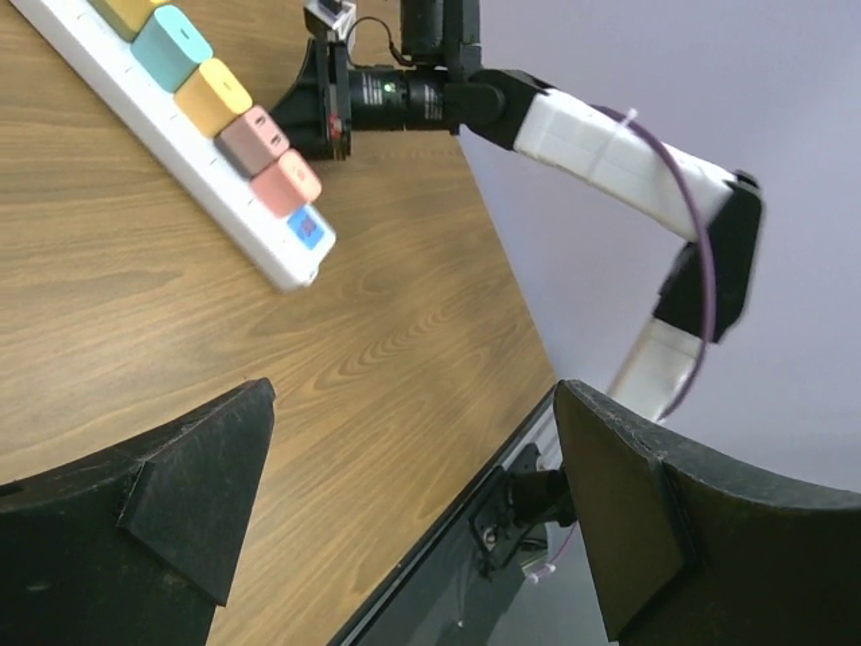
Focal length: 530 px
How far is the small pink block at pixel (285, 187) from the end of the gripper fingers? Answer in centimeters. Around 34.7 centimeters.
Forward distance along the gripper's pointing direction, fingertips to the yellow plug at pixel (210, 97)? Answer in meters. Around 0.311 meters.
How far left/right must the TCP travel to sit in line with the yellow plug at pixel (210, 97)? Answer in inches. Left: 6.5 inches.
